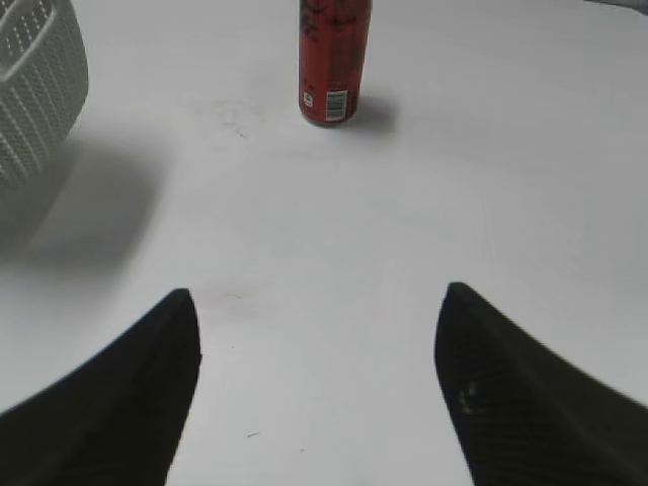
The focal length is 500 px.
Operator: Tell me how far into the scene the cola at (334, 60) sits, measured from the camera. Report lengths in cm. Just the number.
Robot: 39.0
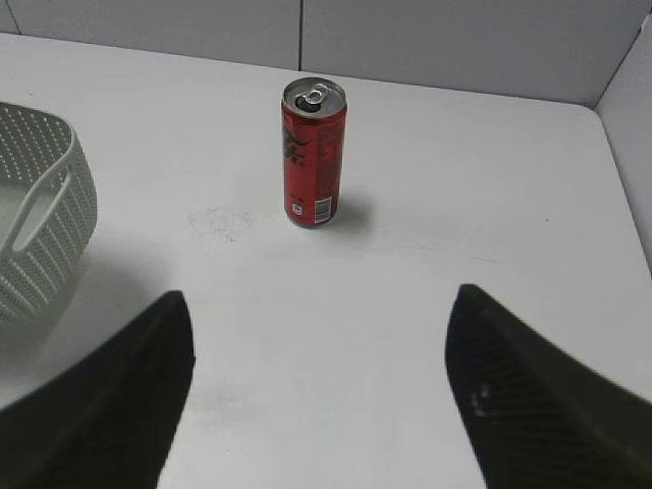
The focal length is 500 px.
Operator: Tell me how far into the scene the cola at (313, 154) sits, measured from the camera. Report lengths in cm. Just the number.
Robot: 42.3
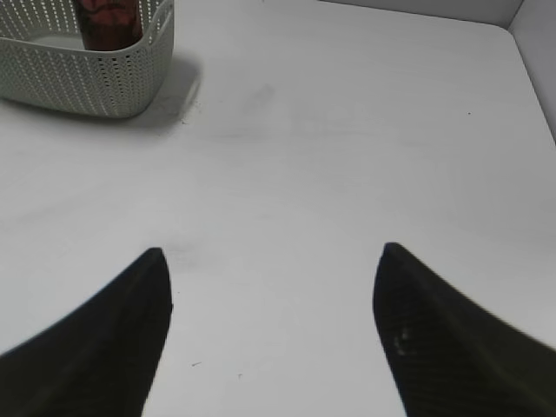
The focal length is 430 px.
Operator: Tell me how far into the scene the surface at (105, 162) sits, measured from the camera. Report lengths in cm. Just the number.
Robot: 40.6
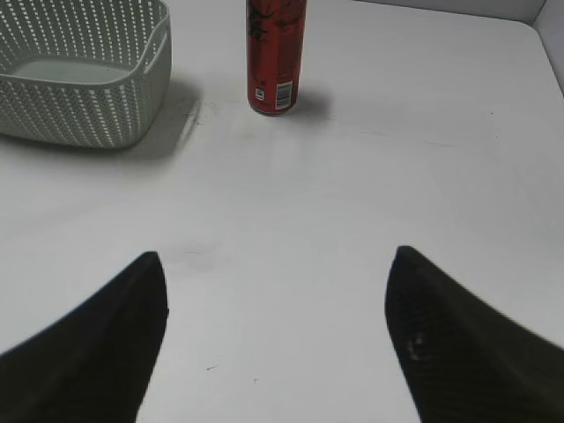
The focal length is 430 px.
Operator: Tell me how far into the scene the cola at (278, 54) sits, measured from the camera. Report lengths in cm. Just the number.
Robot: 40.4
